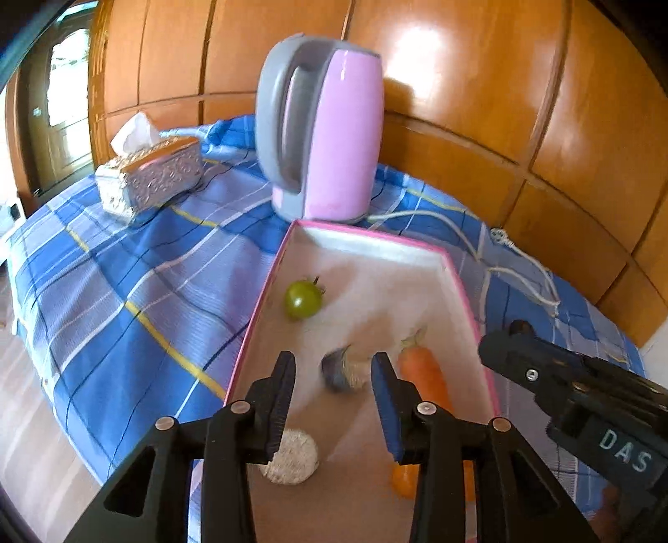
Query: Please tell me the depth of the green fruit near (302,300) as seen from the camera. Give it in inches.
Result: 8.1 in
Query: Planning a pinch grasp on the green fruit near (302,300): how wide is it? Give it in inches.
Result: 1.3 in
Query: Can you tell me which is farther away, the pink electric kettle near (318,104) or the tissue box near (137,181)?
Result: the tissue box
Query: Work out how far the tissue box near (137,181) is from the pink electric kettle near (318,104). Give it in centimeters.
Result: 26.6 cm
